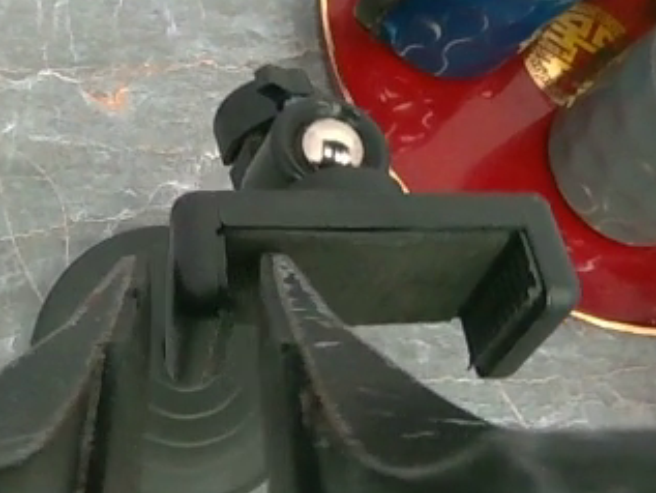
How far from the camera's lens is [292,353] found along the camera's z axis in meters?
0.100

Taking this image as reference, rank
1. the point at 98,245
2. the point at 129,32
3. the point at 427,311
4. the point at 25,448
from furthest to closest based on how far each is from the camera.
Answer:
1. the point at 129,32
2. the point at 98,245
3. the point at 427,311
4. the point at 25,448

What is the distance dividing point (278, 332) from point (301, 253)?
0.050 metres

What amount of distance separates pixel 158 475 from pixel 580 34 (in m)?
0.314

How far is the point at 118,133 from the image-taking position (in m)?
0.349

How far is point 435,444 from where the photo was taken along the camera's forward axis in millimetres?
72

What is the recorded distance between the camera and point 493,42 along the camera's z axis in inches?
14.52

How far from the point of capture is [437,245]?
167mm

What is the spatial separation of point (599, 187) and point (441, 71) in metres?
0.089

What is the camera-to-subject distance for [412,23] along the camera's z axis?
0.370 meters

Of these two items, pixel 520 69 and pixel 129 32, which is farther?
pixel 520 69

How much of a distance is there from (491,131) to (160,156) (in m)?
0.163

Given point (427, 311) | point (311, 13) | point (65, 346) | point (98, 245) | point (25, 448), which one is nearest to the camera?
point (25, 448)

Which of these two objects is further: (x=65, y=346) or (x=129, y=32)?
(x=129, y=32)

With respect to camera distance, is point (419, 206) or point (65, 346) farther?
point (419, 206)

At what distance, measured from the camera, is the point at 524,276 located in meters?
0.170

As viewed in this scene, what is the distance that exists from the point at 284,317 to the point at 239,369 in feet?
0.692

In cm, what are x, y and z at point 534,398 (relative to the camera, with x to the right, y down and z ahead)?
(8.9, 6.6, 37.8)

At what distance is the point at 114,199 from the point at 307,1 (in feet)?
0.473

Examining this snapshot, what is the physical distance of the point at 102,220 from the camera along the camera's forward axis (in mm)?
336

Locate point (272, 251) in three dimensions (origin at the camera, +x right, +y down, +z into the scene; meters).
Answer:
(-0.011, 0.001, 0.160)

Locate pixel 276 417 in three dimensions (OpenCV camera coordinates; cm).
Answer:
(-0.8, 2.4, 11.6)

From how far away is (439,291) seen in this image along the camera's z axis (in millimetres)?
181
